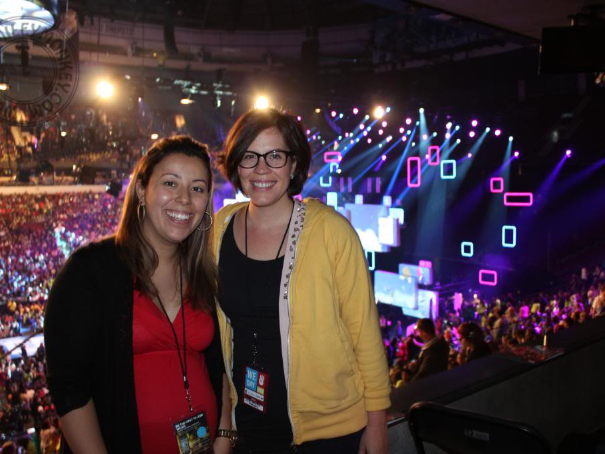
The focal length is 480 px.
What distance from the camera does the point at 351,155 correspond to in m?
14.8

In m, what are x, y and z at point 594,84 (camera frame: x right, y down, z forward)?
(5.68, -2.77, 9.43)

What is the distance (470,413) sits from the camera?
1398 mm

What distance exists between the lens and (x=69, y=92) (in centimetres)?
666

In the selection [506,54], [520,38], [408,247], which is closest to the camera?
[520,38]

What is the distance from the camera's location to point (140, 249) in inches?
48.5

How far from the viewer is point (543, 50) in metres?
3.99

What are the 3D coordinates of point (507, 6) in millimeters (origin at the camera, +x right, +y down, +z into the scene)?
(1583, -1699, 3735)

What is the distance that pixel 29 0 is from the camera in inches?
125

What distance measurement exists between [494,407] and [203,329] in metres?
1.63

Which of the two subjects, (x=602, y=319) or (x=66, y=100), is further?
(x=66, y=100)

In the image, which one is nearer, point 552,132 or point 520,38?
point 520,38

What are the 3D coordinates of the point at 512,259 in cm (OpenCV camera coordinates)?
(530, 82, 1222)

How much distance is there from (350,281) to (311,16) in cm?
1202

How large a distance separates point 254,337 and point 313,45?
9358 mm

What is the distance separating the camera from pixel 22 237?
300 inches

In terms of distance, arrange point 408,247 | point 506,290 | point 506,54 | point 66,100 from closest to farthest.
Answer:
point 66,100
point 506,54
point 506,290
point 408,247

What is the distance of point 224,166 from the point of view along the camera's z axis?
4.57 feet

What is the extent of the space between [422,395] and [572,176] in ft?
35.4

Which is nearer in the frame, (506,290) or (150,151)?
(150,151)

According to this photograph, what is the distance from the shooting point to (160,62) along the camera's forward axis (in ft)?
27.7

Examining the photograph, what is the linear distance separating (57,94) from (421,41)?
310 inches

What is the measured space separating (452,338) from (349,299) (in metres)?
6.79
